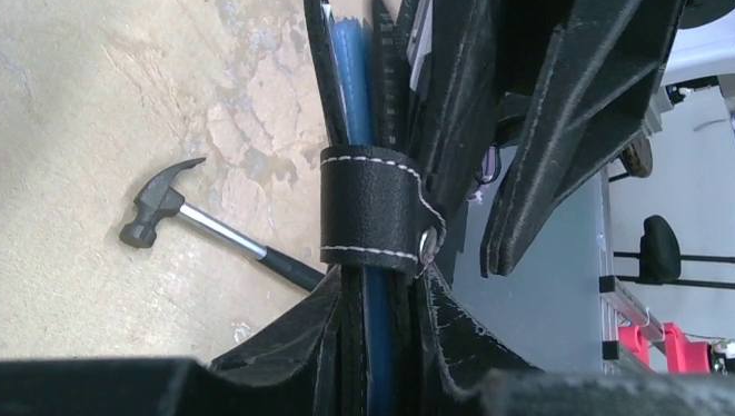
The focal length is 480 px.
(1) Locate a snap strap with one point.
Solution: (371, 213)
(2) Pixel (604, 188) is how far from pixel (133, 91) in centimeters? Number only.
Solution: 90.0
